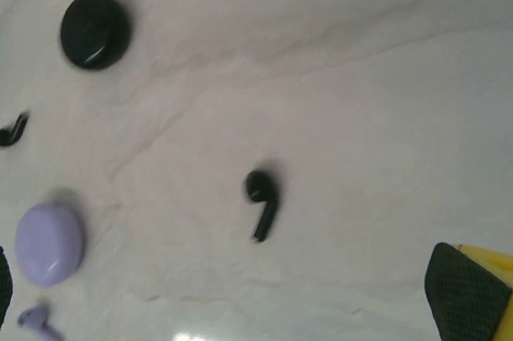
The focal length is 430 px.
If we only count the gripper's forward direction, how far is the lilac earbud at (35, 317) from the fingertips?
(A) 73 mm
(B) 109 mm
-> (B) 109 mm
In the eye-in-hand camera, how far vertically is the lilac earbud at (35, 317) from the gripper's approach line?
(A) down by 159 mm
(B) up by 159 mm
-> (A) down by 159 mm
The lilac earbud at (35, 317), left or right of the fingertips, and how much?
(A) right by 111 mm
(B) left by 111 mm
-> (B) left by 111 mm
